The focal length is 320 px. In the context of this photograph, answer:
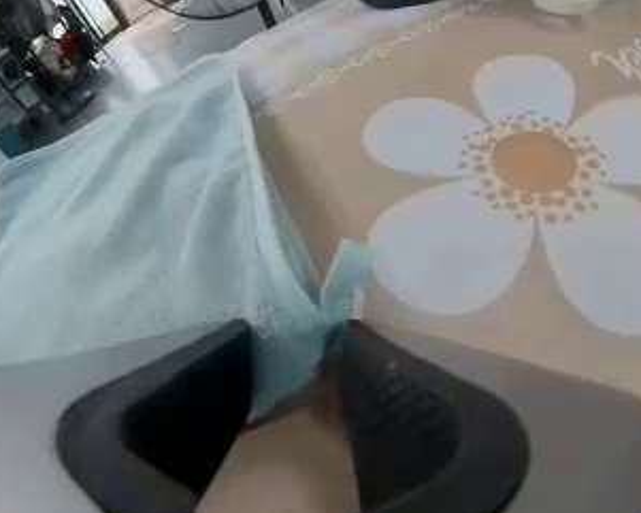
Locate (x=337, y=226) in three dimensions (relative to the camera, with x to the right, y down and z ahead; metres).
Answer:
(0.008, -0.014, 0.155)

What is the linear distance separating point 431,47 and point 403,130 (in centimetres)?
9.8

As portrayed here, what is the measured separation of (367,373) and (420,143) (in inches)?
4.94

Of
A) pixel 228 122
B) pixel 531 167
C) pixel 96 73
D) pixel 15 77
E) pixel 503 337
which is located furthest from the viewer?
pixel 96 73

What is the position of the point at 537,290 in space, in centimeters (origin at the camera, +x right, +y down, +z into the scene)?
(8.0, 1.6, 11.2)

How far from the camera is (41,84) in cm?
214.0

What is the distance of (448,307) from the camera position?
4.77 inches

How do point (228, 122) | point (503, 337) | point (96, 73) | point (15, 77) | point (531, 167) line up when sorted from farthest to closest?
point (96, 73) → point (15, 77) → point (228, 122) → point (531, 167) → point (503, 337)

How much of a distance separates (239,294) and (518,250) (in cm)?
11.4

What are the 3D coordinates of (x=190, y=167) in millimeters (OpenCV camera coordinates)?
(-76, -49, 172)

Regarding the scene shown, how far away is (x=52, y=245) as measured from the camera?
0.168m

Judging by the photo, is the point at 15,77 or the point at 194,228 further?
the point at 15,77

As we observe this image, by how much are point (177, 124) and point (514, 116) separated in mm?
211

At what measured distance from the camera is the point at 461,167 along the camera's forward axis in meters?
0.148

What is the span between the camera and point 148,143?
7.72 inches

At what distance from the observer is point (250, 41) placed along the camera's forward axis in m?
0.315

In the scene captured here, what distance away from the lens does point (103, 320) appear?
5.61 inches

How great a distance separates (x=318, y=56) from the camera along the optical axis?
246mm

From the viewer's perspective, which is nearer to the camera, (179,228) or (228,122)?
(179,228)

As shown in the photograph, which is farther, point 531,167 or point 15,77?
point 15,77

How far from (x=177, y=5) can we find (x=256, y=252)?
1043mm

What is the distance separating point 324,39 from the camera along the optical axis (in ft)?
0.848
